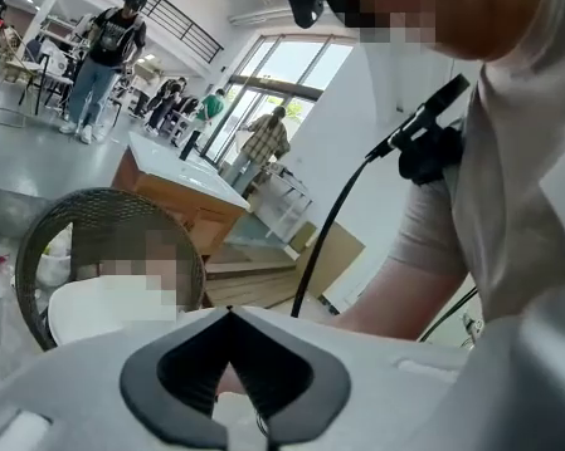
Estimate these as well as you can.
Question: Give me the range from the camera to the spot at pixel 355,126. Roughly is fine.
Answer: About 299 centimetres from the camera.

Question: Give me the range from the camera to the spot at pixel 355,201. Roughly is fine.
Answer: About 288 centimetres from the camera.

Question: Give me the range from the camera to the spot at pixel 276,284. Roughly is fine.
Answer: About 208 centimetres from the camera.

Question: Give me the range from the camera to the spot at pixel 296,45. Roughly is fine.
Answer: About 418 centimetres from the camera.

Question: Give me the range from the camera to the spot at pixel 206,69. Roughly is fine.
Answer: About 538 centimetres from the camera.

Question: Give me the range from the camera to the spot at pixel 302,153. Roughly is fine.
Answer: About 334 centimetres from the camera.

